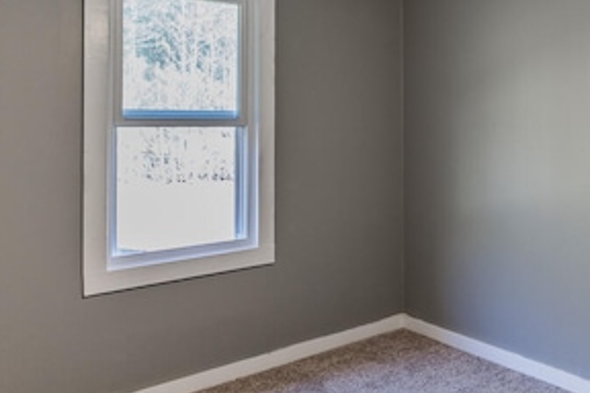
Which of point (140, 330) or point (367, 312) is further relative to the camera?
point (367, 312)

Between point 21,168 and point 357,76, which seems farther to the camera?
point 357,76

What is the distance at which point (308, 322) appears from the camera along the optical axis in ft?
13.2

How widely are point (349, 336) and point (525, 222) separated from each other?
4.43ft

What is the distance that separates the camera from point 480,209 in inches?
147

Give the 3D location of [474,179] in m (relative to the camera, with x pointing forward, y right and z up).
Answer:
(3.76, 1.06, 0.10)

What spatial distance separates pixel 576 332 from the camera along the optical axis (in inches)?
127

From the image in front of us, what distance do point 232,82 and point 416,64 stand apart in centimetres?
120

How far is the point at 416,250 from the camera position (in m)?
4.26

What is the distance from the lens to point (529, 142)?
337 centimetres

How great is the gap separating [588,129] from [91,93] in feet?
7.82

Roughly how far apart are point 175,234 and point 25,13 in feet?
4.16

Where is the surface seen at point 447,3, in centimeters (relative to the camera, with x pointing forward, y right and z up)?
(380, 93, 118)

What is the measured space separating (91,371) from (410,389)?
1512 mm

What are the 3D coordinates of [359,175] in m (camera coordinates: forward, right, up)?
(4.14, 0.42, 0.14)

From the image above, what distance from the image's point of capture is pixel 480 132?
3.68m

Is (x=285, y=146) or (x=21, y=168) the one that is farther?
(x=285, y=146)

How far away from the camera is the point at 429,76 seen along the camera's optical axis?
4003 mm

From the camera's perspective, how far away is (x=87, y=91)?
3238mm

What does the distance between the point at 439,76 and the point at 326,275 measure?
1.38 metres

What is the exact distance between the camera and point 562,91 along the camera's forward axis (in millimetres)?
3152
